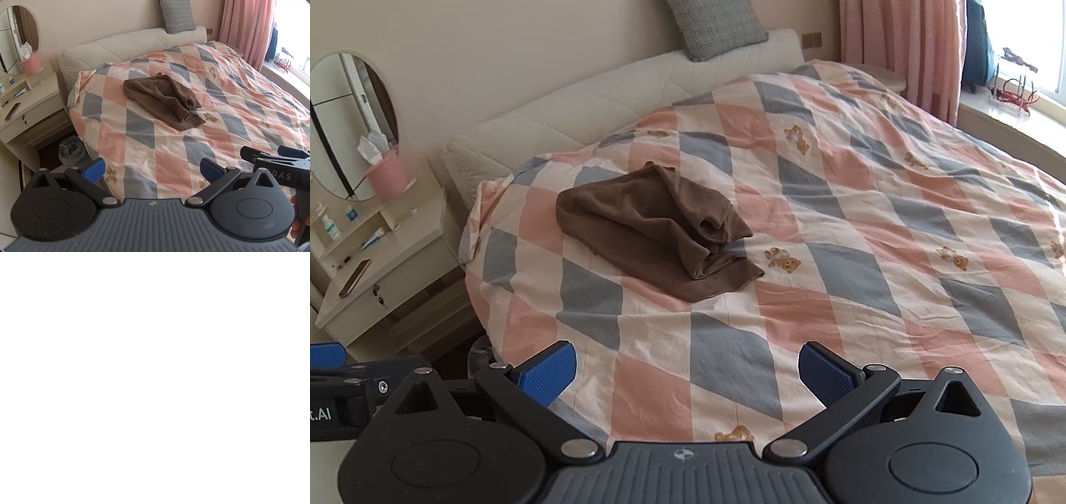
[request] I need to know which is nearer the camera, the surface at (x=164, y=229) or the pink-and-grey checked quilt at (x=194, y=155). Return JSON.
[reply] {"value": "surface at (x=164, y=229)"}
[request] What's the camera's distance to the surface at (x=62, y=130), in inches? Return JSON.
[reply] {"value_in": 50}
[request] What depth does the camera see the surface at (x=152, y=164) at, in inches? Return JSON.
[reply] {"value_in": 21}
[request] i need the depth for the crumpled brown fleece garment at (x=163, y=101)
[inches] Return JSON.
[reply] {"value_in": 25}
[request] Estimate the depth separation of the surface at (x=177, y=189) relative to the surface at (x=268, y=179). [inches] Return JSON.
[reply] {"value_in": 16}
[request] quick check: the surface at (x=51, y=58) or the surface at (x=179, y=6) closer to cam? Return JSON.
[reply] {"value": "surface at (x=51, y=58)"}
